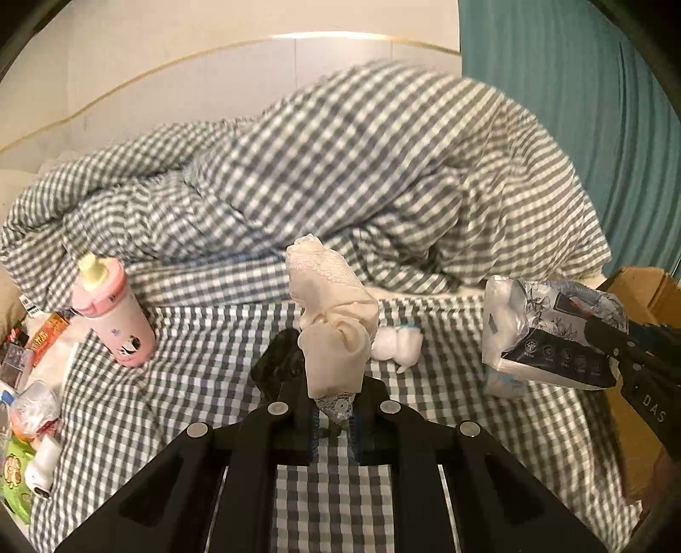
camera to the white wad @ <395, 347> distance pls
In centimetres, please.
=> 26.8 centimetres.
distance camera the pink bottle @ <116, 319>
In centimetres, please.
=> That's 23.9 centimetres.
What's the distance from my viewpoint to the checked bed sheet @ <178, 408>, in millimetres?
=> Looks like 240 millimetres.
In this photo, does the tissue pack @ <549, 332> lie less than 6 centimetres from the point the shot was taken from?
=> No.
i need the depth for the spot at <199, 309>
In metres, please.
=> Roughly 0.352 metres.
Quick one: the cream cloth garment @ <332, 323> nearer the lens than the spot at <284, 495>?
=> Yes.
